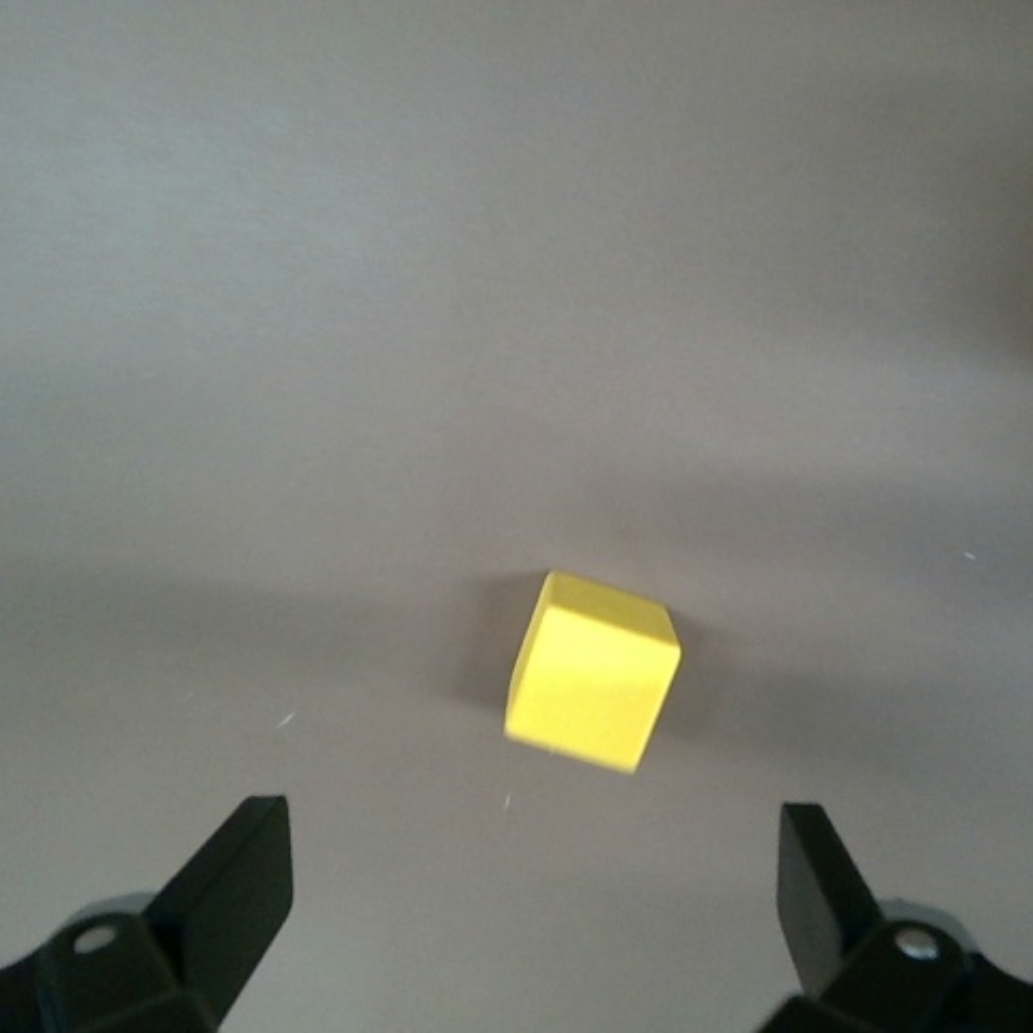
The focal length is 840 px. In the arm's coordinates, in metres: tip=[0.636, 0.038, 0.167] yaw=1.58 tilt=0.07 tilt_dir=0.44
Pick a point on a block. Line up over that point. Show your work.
Block: at (592, 672)
Going straight down, the gripper lands at: (551, 630)
Error right in the image: about 0.014 m
Error up in the image: about -0.016 m
Image right, in the arm's axes = (cos(yaw), sin(yaw)) = (cos(1.58), sin(1.58)) = (-0.009, 1.000)
Image up, in the arm's axes = (-sin(yaw), cos(yaw)) = (-1.000, -0.009)
Move = error right * image right + error up * image up = 0.014 * (-0.009, 1.000) + (-0.016) * (-1.000, -0.009) = (0.016, 0.014) m
Goal = tip + move = (0.636, 0.038) + (0.016, 0.014) = (0.652, 0.052) m
Length of the move = sqrt(0.016^2 + 0.014^2) = 0.021 m
Lined up already (within 0.02 m)? 0.021 >= 0.02, so no
